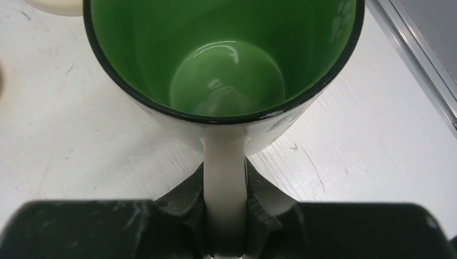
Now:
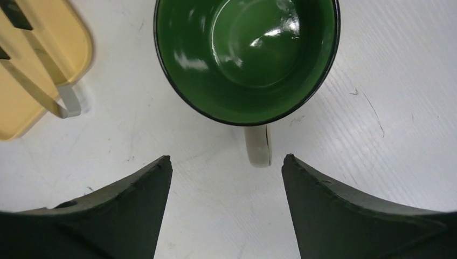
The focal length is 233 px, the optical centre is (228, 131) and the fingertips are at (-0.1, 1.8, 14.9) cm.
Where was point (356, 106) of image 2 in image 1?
[296, 160]
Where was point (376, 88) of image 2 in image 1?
[313, 143]
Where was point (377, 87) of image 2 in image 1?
[313, 142]
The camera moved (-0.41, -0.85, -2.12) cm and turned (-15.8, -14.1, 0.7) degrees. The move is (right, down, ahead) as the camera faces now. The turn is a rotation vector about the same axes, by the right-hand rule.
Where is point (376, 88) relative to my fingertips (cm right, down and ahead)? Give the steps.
Match in image 1: (313, 143)
Lens distortion: small
Corrected for the turn = (313, 143) rotated by (15.8, 14.1, -0.7) degrees = (390, 73)
Parallax in y = 73 - 88 = -15 px
Pixels from centre = 73 - 131 = -58 px
Depth = (focal length * move down - pixels from centre * move ahead) / parallax = (233 * (-0.85) - (-58) * (-2.12)) / (-15) = (-198.05 - 122.96) / (-15) = -321.01 / (-15) = 21.4 cm
Right of the camera = (x - centre x) * depth / focal length = (376 - 228) * 21.4 / 233 = 13.6 cm
Down from the camera = (y - centre y) * depth / focal length = (88 - 131) * 21.4 / 233 = -3.9 cm
From the fingertips = (right, down, depth) - fingertips = (13.6, -3.9, 21.4) - (-0.1, 1.8, 14.9) = (13.7, -5.7, 6.5) cm
Would closing now pinch that exact spot? no
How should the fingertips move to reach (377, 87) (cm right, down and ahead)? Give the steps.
Match in image 1: (313, 142)
Lens distortion: small
Corrected for the turn = (313, 142) rotated by (15.8, 14.1, -0.7) degrees = (390, 72)
Parallax in y = 72 - 87 = -15 px
Pixels from centre = 72 - 131 = -59 px
Depth = (focal length * move down - pixels from centre * move ahead) / parallax = (233 * (-0.85) - (-59) * (-2.12)) / (-15) = (-198.05 - 125.08) / (-15) = -323.13 / (-15) = 21.5 cm
Right of the camera = (x - centre x) * depth / focal length = (377 - 228) * 21.5 / 233 = 13.7 cm
Down from the camera = (y - centre y) * depth / focal length = (87 - 131) * 21.5 / 233 = -4.1 cm
From the fingertips = (right, down, depth) - fingertips = (13.7, -4.1, 21.5) - (-0.1, 1.8, 14.9) = (13.8, -5.9, 6.6) cm
Would closing now pinch that exact spot? no
